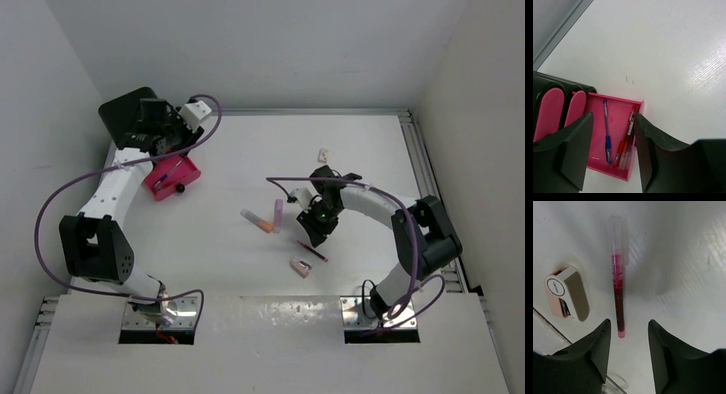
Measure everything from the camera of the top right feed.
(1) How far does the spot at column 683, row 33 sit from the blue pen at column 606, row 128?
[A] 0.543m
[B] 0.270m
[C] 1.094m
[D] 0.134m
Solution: B
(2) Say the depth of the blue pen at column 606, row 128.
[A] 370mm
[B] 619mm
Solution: A
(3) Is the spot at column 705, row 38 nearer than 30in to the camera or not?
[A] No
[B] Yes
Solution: B
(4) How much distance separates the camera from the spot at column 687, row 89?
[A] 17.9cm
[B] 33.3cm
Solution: B
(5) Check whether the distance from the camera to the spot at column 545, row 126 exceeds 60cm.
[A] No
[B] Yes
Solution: A
